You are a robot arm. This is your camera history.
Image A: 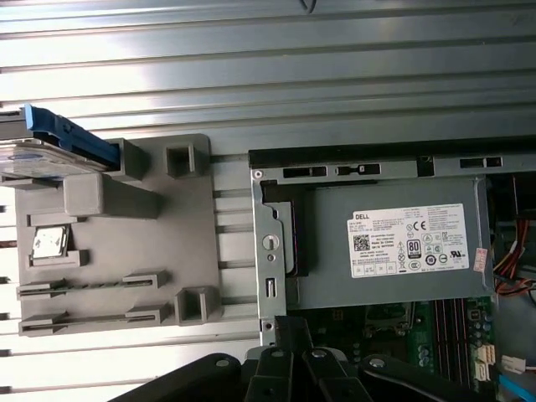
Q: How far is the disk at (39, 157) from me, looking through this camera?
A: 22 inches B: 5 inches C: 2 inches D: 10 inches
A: D
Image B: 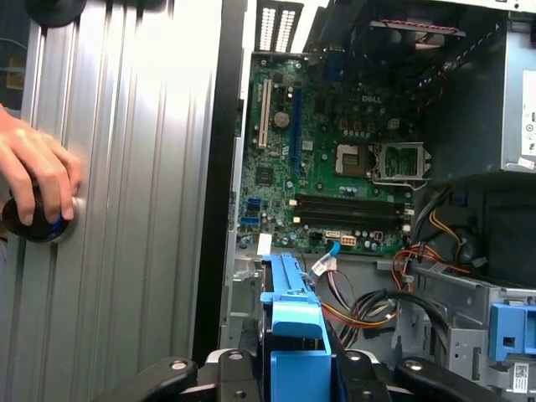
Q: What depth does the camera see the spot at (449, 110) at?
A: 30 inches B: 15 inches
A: B
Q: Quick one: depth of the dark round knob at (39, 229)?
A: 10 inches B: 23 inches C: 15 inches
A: C
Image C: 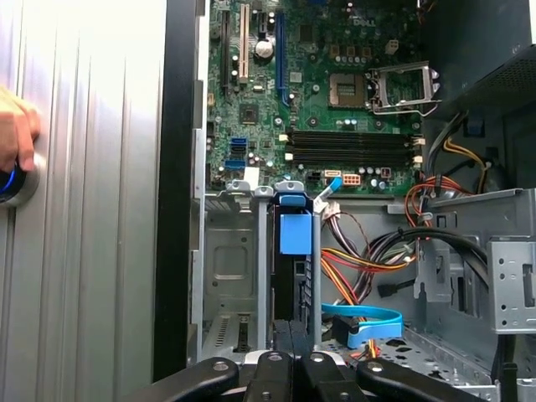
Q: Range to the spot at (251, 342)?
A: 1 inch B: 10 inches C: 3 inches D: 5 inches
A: B
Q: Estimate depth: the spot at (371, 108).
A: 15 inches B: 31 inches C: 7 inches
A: A
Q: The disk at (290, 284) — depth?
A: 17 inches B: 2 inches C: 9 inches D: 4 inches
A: C
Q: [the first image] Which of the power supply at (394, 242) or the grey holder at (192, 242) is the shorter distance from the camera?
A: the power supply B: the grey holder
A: A
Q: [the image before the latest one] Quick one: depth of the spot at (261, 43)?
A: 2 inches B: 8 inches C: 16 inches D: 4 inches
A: C
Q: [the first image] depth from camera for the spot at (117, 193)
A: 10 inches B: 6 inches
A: A
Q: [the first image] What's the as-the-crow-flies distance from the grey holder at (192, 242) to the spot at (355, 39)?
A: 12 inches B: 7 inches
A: A
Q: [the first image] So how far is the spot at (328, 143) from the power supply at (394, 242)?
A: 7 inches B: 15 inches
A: A
